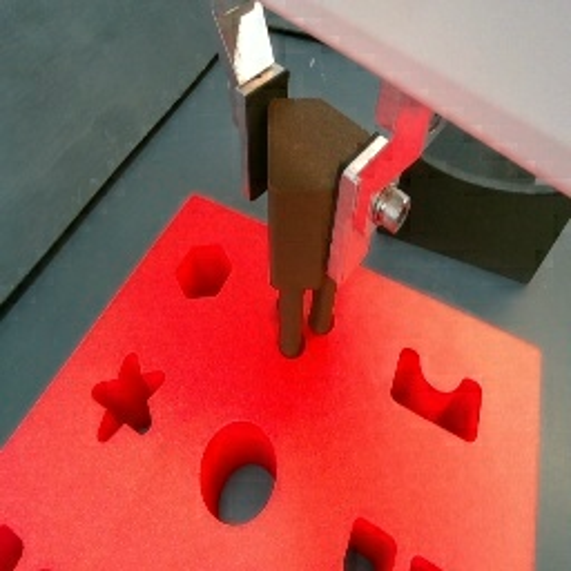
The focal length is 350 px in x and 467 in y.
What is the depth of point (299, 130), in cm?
12.8
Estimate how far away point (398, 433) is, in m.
0.165
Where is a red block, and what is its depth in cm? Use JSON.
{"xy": [438, 476], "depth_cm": 15.5}
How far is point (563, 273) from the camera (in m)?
0.267
